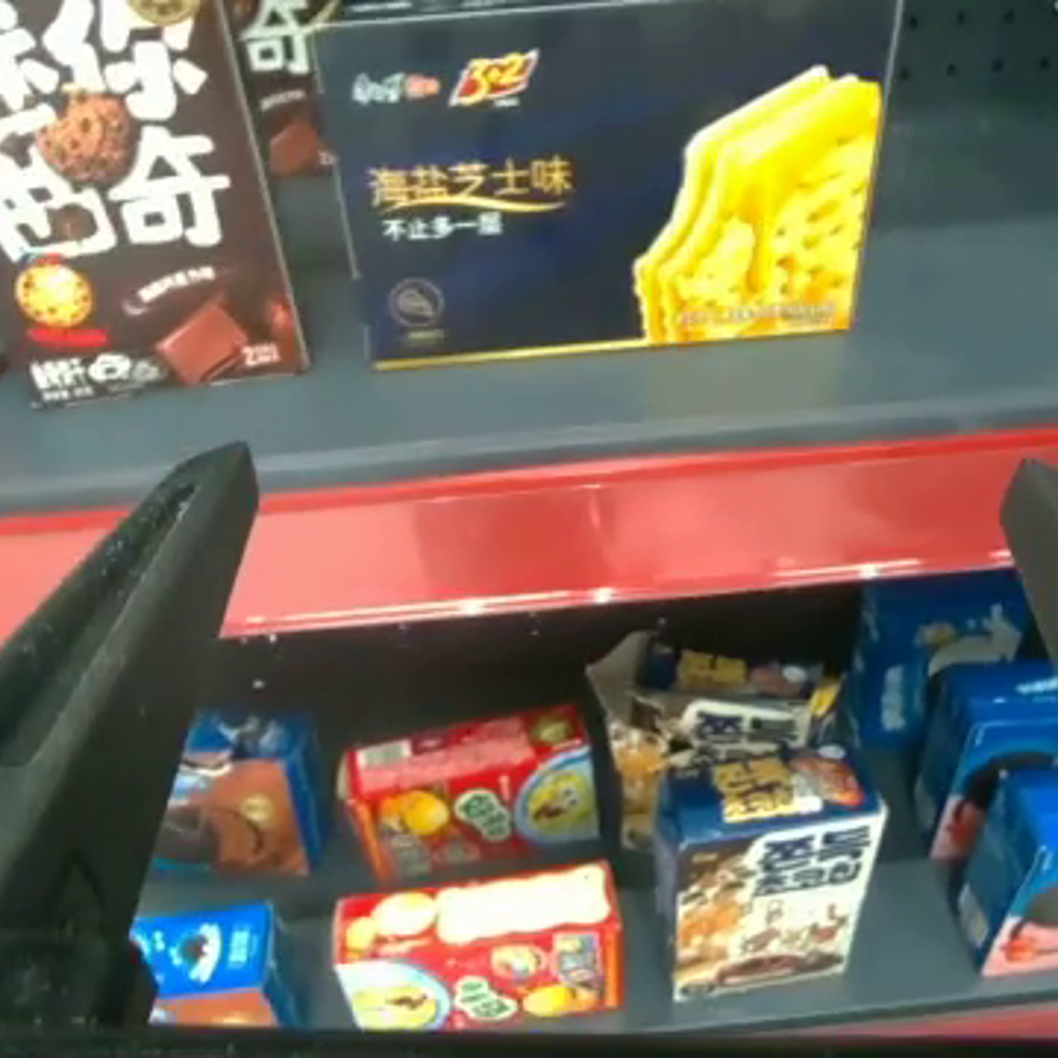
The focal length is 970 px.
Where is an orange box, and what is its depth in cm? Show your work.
Location: (489, 953)
Edges: (338, 973), (620, 933)
Size in the image = sqrt((620 - 338)**2 + (973 - 933)**2) = 285 px
Real size ~ 14.4 cm
Distance = focal length * real size / size in the image = 970 * 14.4 / 285 = 49.0 cm
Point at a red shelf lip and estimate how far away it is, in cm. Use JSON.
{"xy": [568, 533], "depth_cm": 28.0}
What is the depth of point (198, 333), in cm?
30.4
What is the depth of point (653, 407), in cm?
29.5
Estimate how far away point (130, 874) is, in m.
0.091
